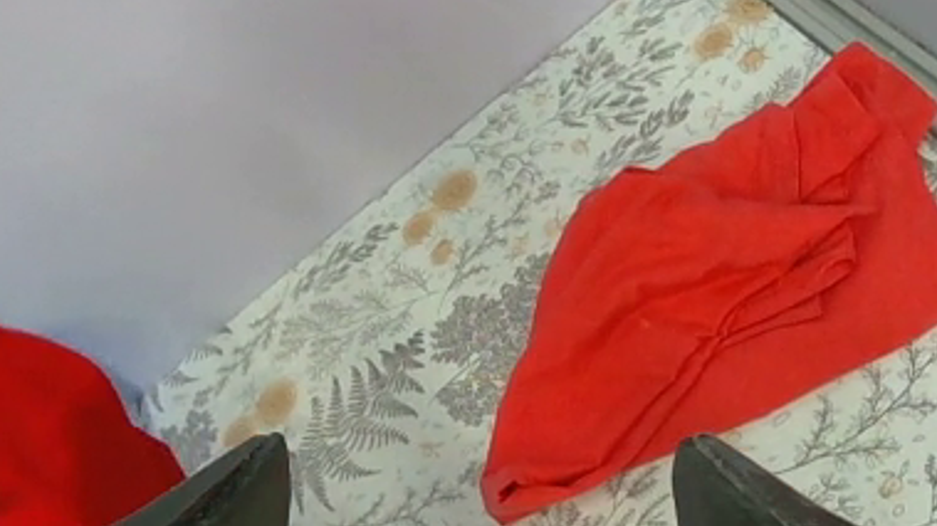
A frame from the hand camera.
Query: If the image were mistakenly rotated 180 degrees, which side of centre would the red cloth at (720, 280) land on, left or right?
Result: left
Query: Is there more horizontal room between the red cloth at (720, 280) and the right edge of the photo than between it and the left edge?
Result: no
